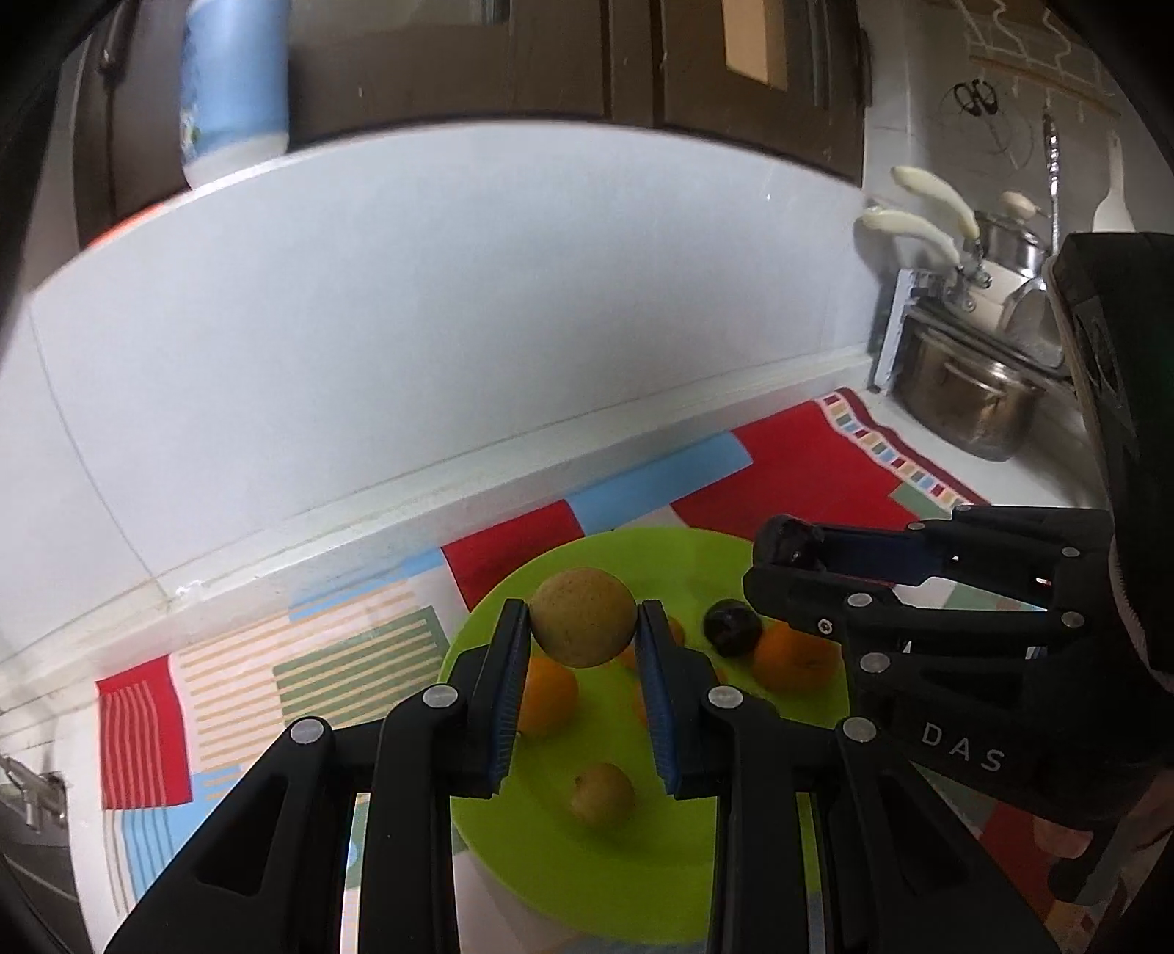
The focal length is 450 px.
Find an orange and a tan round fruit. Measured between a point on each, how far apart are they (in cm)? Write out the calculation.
Orange: at (792, 660), depth ~ 17.3 cm
Tan round fruit: at (580, 610), depth ~ 10.5 cm
Offset in the image plane ~ 10.3 cm
Depth offset = 17.3 - 10.5 = 6.8 cm
Straight-line distance = sqrt(offset in the image plane**2 + depth offset**2) = sqrt(10.3**2 + 6.8**2) = 12.3 cm
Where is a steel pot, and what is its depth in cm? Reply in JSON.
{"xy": [955, 385], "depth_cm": 34.8}
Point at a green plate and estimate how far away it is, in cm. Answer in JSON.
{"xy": [637, 879], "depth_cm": 12.4}
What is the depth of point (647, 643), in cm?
9.9
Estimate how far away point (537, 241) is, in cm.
20.9
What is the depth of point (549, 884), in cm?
12.0
